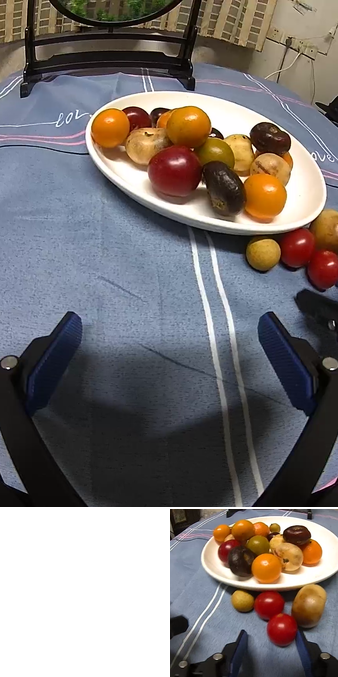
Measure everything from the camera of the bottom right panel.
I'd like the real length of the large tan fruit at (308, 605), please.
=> 4.4cm
